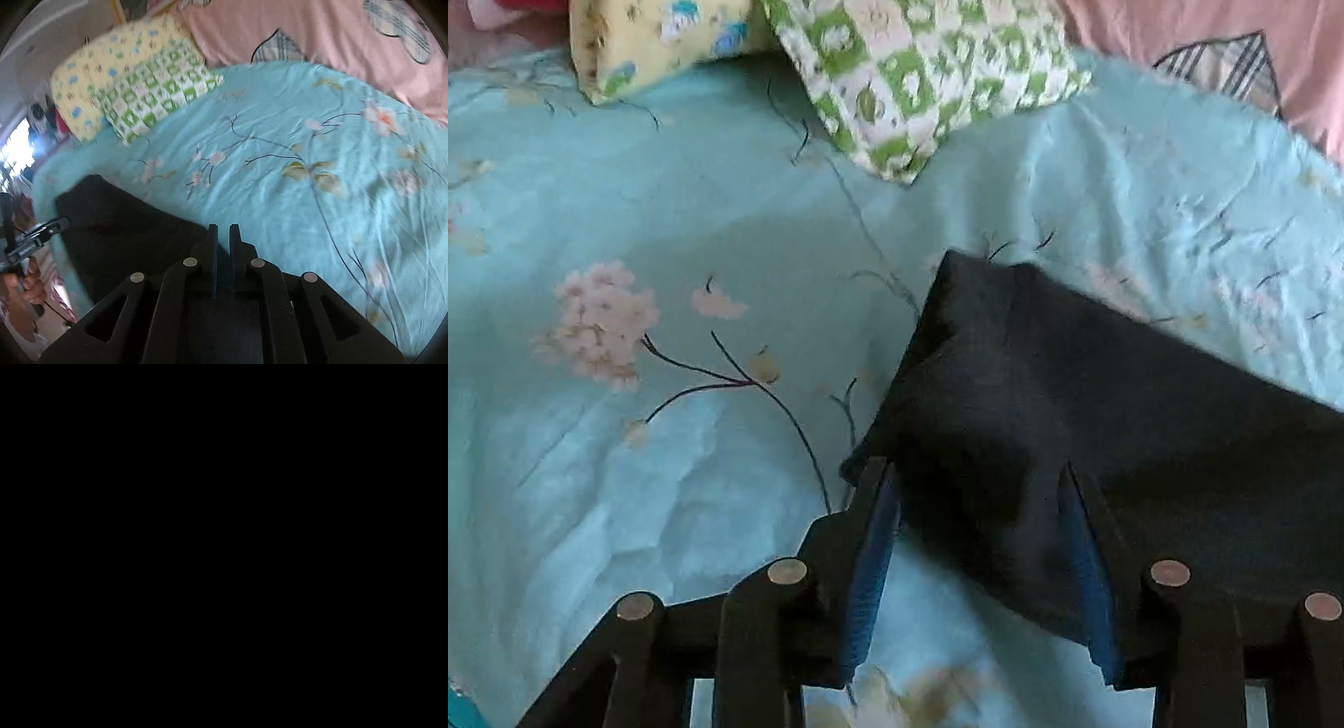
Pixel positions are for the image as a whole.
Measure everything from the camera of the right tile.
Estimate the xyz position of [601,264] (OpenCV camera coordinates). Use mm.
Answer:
(-140, -43, 216)

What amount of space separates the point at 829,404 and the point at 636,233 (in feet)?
0.459

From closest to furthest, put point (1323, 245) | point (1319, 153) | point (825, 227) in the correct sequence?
1. point (825, 227)
2. point (1323, 245)
3. point (1319, 153)

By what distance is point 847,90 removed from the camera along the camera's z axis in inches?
12.35

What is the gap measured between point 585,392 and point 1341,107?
74.9 cm

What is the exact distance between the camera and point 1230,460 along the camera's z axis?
0.169m

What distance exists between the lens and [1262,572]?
0.144m

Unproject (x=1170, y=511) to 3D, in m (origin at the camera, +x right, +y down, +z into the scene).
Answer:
(0.096, 0.055, 0.164)

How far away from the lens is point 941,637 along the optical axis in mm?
143

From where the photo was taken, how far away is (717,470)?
16.9cm

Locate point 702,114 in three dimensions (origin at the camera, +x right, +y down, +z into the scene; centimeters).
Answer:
(-14.6, -17.6, 33.2)

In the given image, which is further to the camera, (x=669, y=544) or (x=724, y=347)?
(x=724, y=347)

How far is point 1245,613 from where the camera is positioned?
0.064m

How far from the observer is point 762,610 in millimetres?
73

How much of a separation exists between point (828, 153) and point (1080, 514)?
295mm

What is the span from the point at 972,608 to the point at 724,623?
0.101m

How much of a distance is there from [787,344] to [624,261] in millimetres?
95

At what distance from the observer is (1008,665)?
138mm

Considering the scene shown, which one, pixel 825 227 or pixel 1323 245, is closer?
pixel 825 227

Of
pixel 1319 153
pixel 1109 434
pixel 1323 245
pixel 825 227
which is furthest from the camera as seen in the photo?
pixel 1319 153

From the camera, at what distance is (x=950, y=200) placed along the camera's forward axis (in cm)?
31.0

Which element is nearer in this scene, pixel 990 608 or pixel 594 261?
pixel 990 608

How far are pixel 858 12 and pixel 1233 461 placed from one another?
1.122 ft
